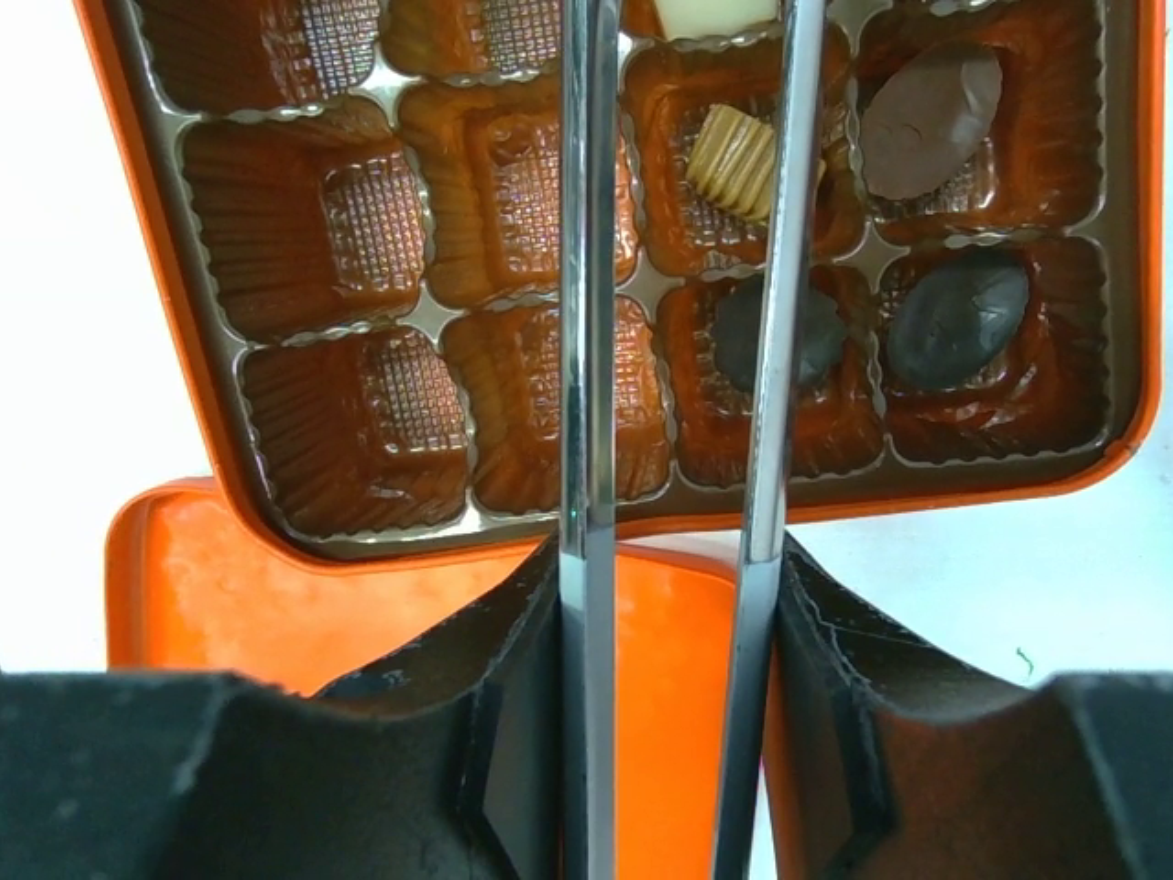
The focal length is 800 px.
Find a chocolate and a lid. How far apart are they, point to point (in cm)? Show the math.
Chocolate: at (926, 120), depth ≈ 16.1 cm
Lid: at (215, 604), depth ≈ 22.7 cm
Gap across the image ≈ 21.6 cm
Depth gap = 22.7 − 16.1 = 6.6 cm
Total distance = √(gap across the image² + depth gap²) = √(21.6² + 6.6²) = 22.6 cm
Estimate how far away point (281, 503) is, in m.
0.165
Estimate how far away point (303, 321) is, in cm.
17.0
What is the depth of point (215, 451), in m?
0.154
